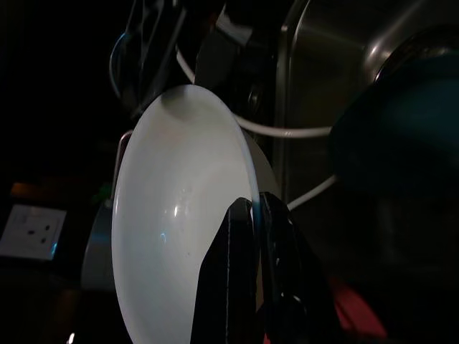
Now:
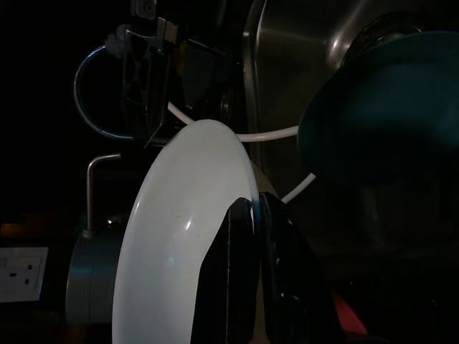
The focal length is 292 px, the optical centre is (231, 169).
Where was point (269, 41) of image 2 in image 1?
[307, 39]
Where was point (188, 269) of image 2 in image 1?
hidden
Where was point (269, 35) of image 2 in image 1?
[308, 33]
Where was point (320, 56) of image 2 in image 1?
[357, 61]
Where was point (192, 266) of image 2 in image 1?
hidden
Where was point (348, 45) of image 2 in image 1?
[388, 53]
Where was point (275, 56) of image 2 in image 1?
[311, 55]
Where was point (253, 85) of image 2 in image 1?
[285, 81]
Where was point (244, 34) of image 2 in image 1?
[282, 28]
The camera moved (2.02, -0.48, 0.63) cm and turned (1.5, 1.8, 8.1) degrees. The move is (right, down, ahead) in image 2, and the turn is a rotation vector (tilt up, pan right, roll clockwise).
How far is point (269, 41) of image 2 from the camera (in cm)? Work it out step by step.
Match in image 1: (307, 39)
Lens distortion: small
With the camera's turn undone = (307, 39) rotated by (-1.5, -1.8, -8.1) degrees = (278, 40)
Disparity in x = 278 - 269 = 9 px, too small to triangulate
Depth by eye ≈ 55.5 cm
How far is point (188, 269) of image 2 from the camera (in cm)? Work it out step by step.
Match in image 1: hidden, so can't triangulate
Depth by eye ≈ 18.7 cm
